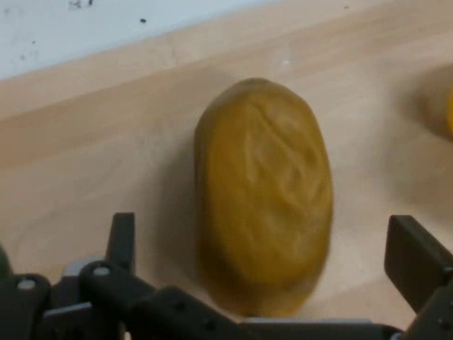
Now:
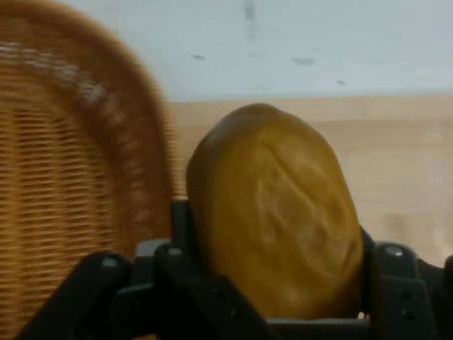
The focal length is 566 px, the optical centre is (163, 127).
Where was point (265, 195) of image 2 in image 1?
moved
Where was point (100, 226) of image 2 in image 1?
out of view
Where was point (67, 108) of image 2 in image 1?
out of view
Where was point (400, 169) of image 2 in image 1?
hidden
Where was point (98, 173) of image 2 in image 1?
out of view
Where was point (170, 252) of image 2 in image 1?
on the gripper
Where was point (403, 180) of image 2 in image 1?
hidden
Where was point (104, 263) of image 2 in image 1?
on the gripper
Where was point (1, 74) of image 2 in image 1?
out of view
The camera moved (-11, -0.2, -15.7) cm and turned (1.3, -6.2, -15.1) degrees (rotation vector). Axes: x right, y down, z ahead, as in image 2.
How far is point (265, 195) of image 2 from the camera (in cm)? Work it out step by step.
Match in image 1: it moved, so can't triangulate
Estimated depth ≈ 13.9 cm
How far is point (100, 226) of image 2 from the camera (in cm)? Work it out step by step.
Match in image 1: out of view, so can't triangulate
Estimated depth ≈ 38.3 cm
